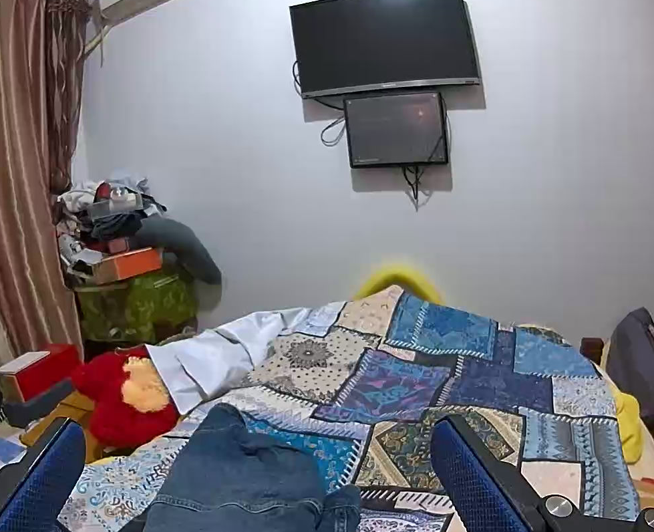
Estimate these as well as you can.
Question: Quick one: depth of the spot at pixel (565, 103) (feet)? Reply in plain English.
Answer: The depth at the spot at pixel (565, 103) is 4.6 ft.

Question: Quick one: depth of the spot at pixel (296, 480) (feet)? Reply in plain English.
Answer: The depth at the spot at pixel (296, 480) is 1.5 ft.

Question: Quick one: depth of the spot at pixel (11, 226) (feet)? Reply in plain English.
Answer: The depth at the spot at pixel (11, 226) is 4.9 ft.

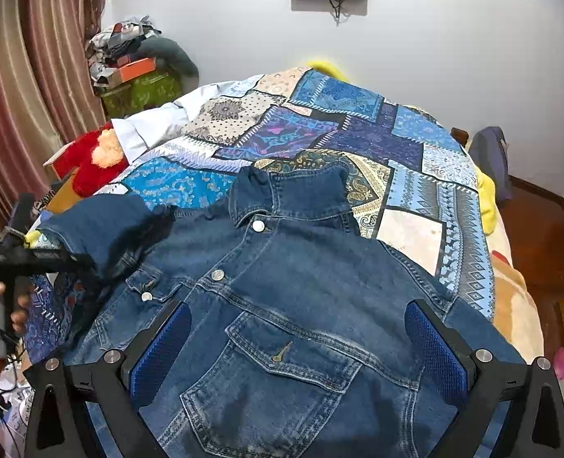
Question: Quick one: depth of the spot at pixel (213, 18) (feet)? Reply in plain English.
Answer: The depth at the spot at pixel (213, 18) is 3.8 ft.

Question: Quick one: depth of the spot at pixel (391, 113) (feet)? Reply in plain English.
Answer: The depth at the spot at pixel (391, 113) is 2.0 ft.

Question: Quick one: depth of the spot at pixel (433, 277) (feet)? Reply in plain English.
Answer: The depth at the spot at pixel (433, 277) is 0.9 ft.

